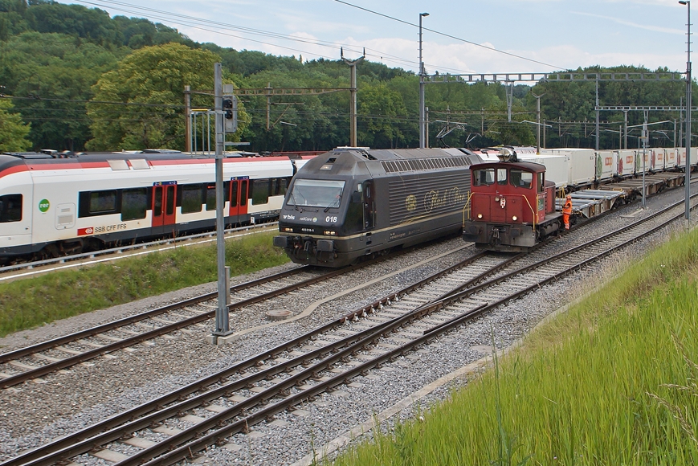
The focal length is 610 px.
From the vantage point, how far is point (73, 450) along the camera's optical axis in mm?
8157

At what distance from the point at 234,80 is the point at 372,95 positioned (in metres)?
16.7

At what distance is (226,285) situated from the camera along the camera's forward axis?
12.8 meters

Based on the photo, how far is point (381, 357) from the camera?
36.8ft

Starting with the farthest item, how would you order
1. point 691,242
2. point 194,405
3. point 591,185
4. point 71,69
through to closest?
point 71,69 > point 591,185 > point 691,242 > point 194,405

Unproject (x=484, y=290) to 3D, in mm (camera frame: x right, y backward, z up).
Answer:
(3578, -15988, -1505)

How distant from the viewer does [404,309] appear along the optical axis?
1427 centimetres

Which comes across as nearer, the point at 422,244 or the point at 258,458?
the point at 258,458

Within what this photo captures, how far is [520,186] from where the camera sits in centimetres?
1947

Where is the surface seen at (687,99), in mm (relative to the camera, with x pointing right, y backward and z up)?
(14128, -24427, 5565)

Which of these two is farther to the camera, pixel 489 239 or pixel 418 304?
pixel 489 239

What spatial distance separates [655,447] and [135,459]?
6.17 meters

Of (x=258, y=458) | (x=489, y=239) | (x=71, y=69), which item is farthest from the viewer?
(x=71, y=69)

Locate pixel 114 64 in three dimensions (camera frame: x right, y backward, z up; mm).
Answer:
(-23364, -62094, 16869)

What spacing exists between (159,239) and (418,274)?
9.75 meters

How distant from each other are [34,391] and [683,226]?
20.5m

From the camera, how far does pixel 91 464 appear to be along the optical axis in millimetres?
8049

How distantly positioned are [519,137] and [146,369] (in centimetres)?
5449

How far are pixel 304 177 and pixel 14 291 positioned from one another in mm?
7906

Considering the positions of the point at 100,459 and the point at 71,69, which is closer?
the point at 100,459

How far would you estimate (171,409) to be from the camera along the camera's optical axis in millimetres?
9265

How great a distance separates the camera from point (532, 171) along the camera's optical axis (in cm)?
1931

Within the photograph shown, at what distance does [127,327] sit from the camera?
13.6 m
